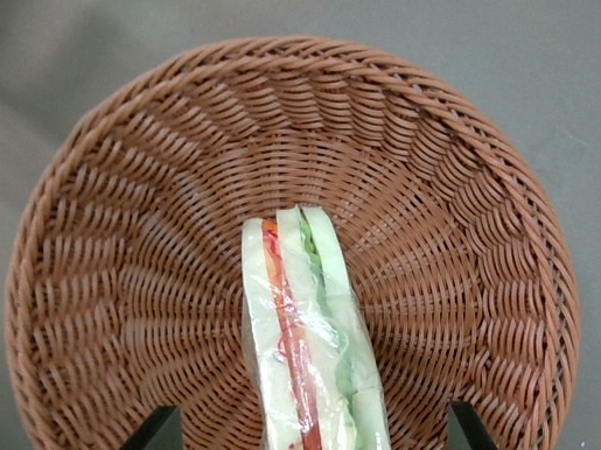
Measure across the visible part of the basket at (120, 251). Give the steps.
Real span ≈ 28.4 cm
Edges: (7, 276), (574, 276)
Apparent span = 574 - 7 = 567 px
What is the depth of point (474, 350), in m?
0.260
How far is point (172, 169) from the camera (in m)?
0.261
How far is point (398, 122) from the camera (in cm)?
23.1
